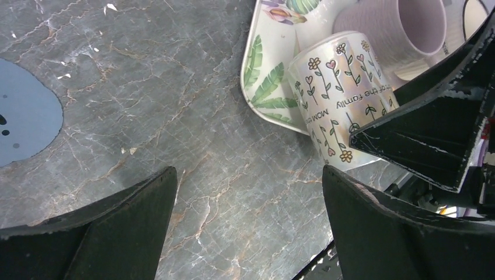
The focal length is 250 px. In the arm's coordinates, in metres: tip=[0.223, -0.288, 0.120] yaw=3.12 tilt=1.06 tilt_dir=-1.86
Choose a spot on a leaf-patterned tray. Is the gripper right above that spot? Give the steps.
Leaf-patterned tray: at (272, 49)
Where the gripper would land: (200, 172)
Gap right in the picture ≈ 0.077 m
Gap up in the picture ≈ 0.139 m
Picture right, in the arm's axes = (cos(yaw), sin(yaw)) = (cos(3.12), sin(3.12)) = (-1.000, 0.022)
Picture up, in the arm's axes = (-sin(yaw), cos(yaw)) = (-0.022, -1.000)
Move = gap right × picture right + gap up × picture up = 0.077 × (-1.000, 0.022) + 0.139 × (-0.022, -1.000) = (-0.080, -0.137) m
New position = tip + move = (0.223, -0.288) + (-0.080, -0.137) = (0.143, -0.425) m
Distance to move = √((-0.080)² + (-0.137)²) = 0.159 m
Lined up (within 0.02 m)? 0.159 ≥ 0.02, so no
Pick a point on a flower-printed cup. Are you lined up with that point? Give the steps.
Flower-printed cup: at (344, 96)
Where the gripper would land: (200, 172)
Gap right in the picture ≈ 0.103 m
Gap up in the picture ≈ 0.064 m
Picture right, in the arm's axes = (cos(yaw), sin(yaw)) = (cos(3.12), sin(3.12)) = (-1.000, 0.022)
Picture up, in the arm's axes = (-sin(yaw), cos(yaw)) = (-0.022, -1.000)
Move = gap right × picture right + gap up × picture up = 0.103 × (-1.000, 0.022) + 0.064 × (-0.022, -1.000) = (-0.104, -0.062) m
New position = tip + move = (0.223, -0.288) + (-0.104, -0.062) = (0.119, -0.350) m
Distance to move = √((-0.104)² + (-0.062)²) = 0.121 m
Lined up (within 0.02 m)? 0.121 ≥ 0.02, so no
